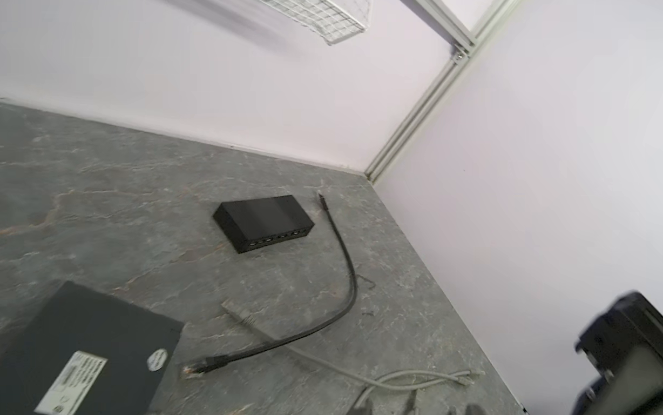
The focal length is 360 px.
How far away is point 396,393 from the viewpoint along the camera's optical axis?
0.506m

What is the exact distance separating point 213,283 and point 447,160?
607mm

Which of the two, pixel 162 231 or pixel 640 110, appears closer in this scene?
pixel 162 231

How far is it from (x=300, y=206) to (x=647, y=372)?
536 mm

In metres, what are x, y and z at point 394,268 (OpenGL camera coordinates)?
(0.132, -0.117, -0.728)

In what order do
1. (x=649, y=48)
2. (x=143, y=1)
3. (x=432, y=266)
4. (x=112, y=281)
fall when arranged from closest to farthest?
(x=112, y=281) → (x=143, y=1) → (x=649, y=48) → (x=432, y=266)

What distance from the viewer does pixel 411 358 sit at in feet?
1.878

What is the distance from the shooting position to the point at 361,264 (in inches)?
26.70

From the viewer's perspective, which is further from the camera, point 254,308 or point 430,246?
point 430,246

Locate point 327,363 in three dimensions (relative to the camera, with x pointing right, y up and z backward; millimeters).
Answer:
(0, -187, -473)

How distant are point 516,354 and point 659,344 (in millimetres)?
639

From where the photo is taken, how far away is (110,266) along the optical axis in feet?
1.415

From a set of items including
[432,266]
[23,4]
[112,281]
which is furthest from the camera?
[432,266]

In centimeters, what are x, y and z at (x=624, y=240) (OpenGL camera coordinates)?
(56.7, -5.9, -60.4)

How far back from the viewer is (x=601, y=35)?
0.648m

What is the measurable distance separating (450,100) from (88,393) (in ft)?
2.692

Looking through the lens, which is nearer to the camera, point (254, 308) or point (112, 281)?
point (112, 281)

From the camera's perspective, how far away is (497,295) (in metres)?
0.755

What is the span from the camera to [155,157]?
0.581 meters

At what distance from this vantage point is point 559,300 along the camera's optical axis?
0.672 meters

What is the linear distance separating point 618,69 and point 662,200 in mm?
254

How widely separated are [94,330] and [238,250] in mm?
199

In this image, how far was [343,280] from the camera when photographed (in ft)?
2.021
